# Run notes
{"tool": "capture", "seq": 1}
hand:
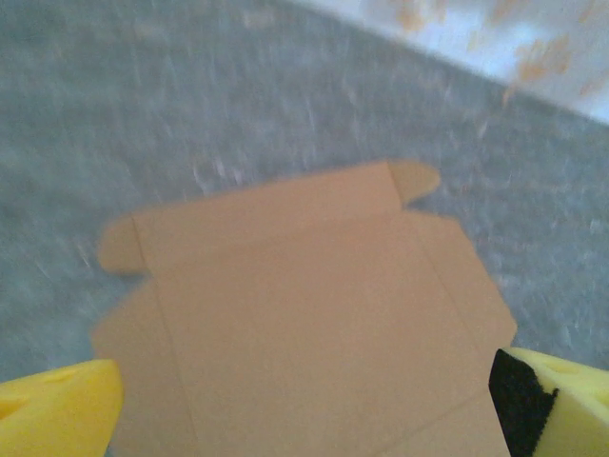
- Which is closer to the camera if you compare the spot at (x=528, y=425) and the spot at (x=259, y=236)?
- The spot at (x=528, y=425)
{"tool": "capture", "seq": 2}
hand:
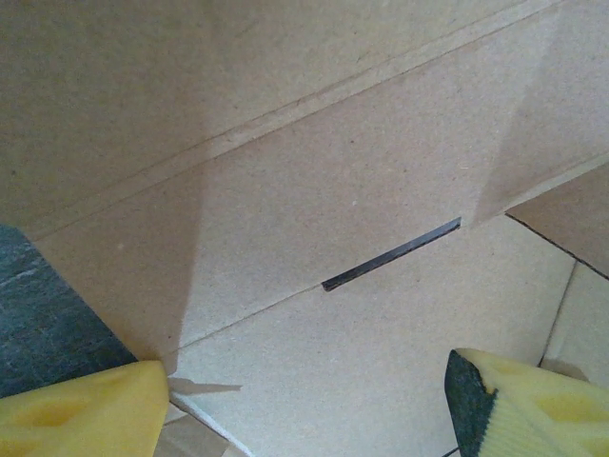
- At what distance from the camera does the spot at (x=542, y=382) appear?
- 7.2 centimeters
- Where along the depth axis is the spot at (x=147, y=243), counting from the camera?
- 8.9 centimeters
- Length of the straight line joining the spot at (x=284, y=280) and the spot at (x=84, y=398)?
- 5.5 centimeters
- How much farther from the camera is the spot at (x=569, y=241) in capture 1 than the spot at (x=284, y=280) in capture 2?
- 23.0 centimeters
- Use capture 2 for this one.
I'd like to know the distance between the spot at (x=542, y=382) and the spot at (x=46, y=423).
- 9.6 centimeters
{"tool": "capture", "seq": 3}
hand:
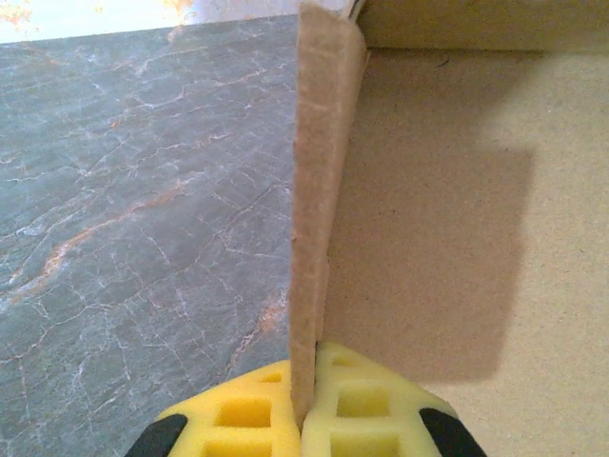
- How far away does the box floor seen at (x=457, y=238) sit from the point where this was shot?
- 12.1 centimeters
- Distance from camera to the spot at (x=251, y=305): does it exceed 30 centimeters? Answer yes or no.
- No
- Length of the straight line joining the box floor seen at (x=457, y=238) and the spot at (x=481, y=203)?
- 1.4 centimeters
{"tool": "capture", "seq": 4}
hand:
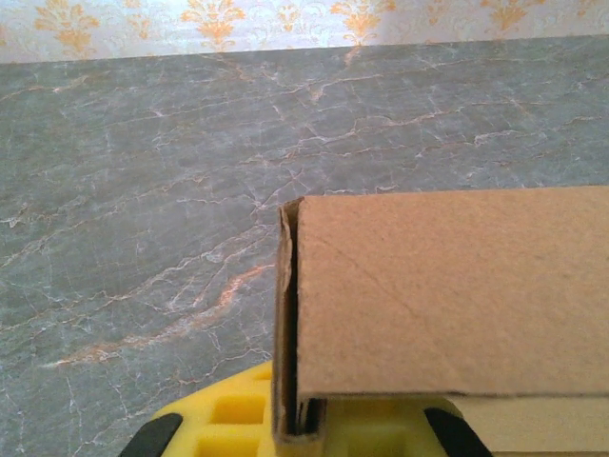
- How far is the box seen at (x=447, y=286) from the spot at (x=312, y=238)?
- 2.1 centimeters
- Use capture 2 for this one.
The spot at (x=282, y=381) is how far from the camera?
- 13.2 centimeters
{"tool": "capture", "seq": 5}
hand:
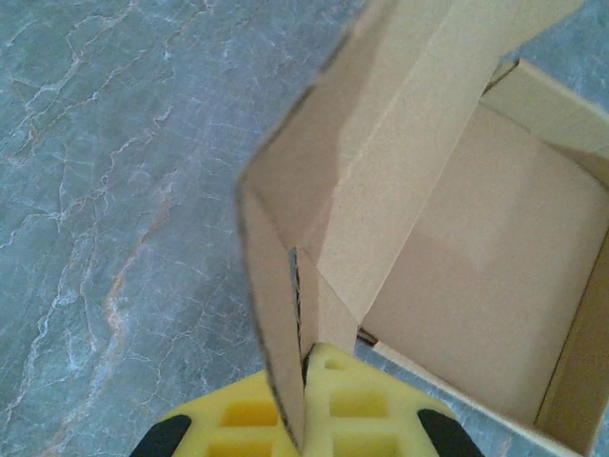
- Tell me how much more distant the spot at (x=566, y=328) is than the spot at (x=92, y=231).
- 4.3 centimeters
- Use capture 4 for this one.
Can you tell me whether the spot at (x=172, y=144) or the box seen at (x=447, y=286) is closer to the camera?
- The box seen at (x=447, y=286)
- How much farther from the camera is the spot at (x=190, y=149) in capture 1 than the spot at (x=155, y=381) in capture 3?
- 11.7 centimeters
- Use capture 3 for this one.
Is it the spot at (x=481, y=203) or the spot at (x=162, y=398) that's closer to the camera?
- The spot at (x=481, y=203)
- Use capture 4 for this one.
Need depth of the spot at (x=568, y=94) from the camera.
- 31.7 centimeters
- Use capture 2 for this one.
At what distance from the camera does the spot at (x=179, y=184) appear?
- 8.4 centimeters
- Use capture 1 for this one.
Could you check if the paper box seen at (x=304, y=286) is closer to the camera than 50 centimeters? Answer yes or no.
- Yes
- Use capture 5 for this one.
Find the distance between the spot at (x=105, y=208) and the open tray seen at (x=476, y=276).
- 24.3 centimeters
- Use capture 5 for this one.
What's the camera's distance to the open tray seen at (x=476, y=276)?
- 25.4 centimeters
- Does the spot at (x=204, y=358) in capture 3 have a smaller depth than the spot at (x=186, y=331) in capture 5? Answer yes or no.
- Yes
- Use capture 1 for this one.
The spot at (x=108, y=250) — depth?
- 22.3 centimeters
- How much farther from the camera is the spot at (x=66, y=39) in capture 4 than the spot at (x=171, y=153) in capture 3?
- 12.4 centimeters
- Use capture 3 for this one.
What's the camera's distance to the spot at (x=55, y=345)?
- 15.8 centimeters
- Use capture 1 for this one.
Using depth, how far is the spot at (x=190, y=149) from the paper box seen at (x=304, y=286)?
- 12.6 centimeters
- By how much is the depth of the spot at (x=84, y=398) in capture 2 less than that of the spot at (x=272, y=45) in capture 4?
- 30.6 centimeters
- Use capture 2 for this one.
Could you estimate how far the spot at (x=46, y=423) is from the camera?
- 7.2 centimeters
